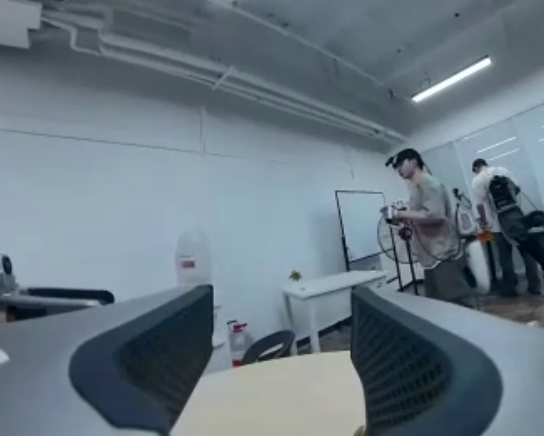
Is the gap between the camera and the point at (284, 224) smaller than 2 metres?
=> No.
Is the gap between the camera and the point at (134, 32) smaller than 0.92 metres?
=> No.
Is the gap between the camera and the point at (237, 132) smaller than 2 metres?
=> No.
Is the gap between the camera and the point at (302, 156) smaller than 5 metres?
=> Yes.
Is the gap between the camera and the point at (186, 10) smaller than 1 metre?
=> No.
